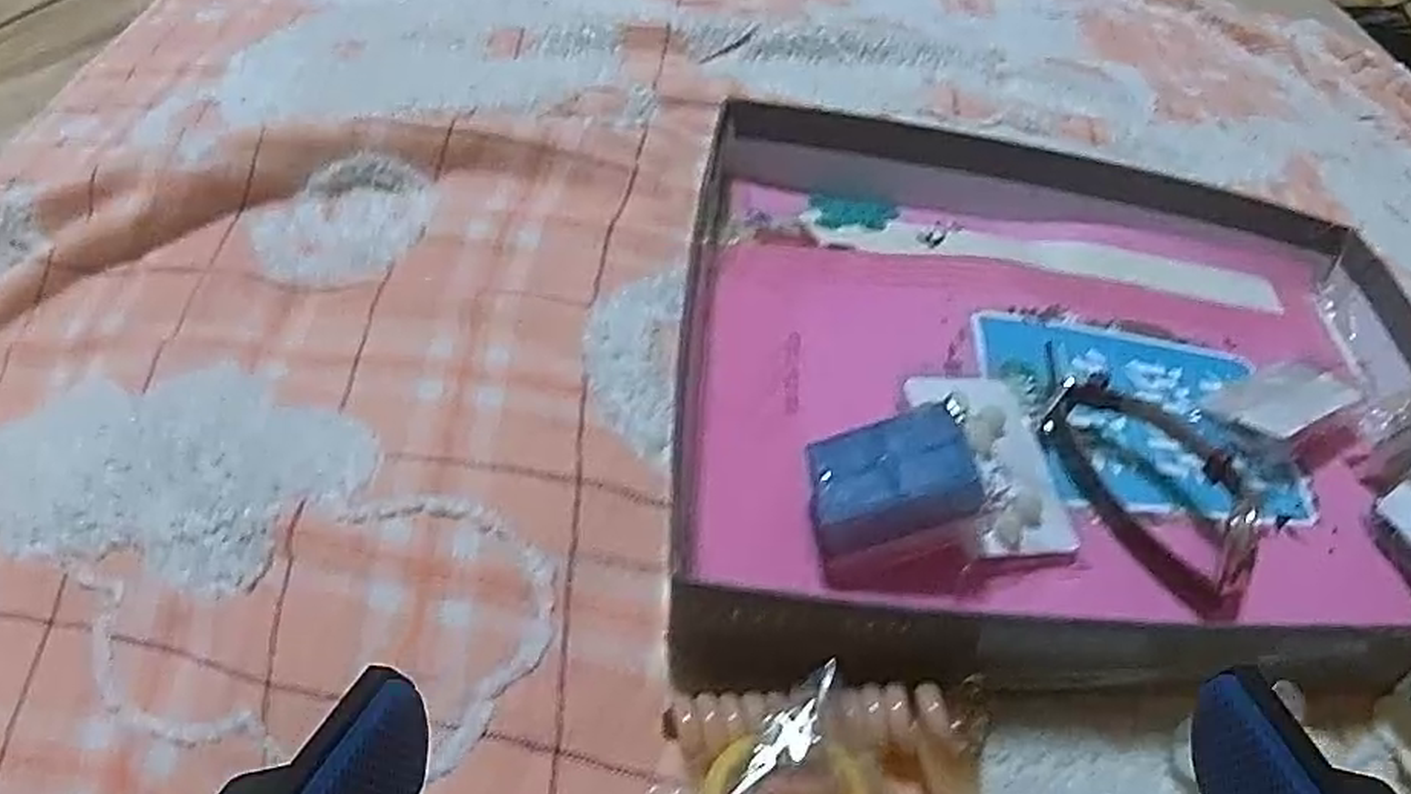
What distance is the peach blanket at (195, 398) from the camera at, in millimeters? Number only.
254
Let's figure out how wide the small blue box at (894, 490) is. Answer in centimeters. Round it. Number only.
4
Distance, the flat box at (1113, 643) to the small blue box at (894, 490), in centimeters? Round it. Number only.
7
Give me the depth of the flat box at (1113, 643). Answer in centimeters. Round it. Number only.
21
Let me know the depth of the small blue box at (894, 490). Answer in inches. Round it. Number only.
9
